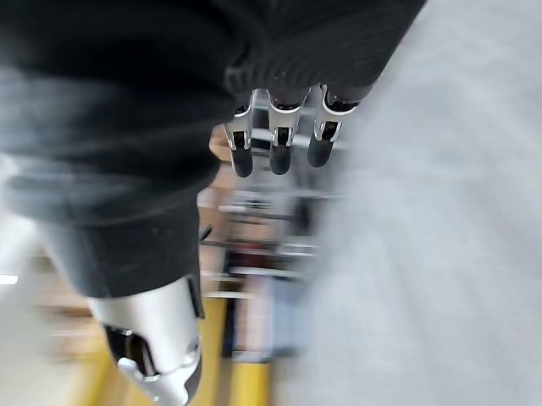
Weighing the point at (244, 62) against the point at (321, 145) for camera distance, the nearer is the point at (244, 62).
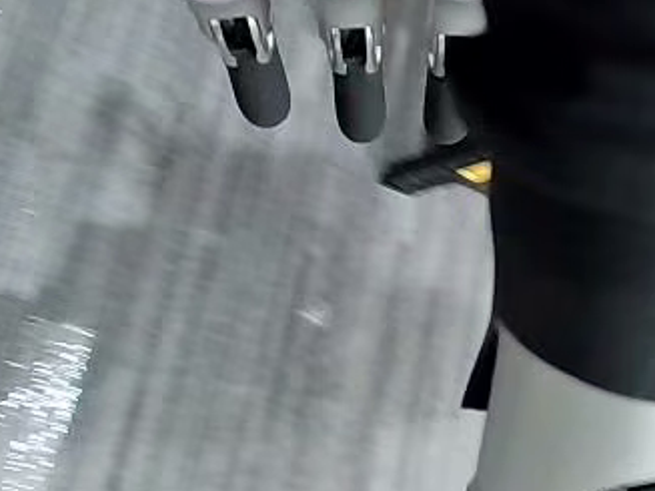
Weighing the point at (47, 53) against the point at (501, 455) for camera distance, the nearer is the point at (501, 455).
